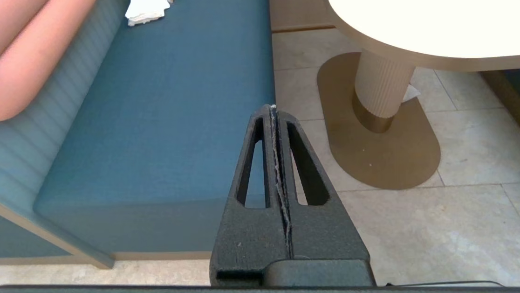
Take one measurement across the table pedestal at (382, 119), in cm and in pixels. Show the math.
Actual span ≈ 39.0 cm
Edge pixels: (327, 130), (423, 111)
Span in the image = √((423 - 327)² + (130 - 111)²) = 98 px
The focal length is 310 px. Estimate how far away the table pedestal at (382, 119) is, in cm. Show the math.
Depth = focal length × actual span / span in the image = 310 × 39.0 / 98 = 123.4 cm
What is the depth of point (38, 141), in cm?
68.2
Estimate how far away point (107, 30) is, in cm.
98.7
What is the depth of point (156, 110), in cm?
76.2
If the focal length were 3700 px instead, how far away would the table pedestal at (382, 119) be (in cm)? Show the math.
Depth = focal length × actual span / span in the image = 3700 × 39.0 / 98 = 1472.4 cm
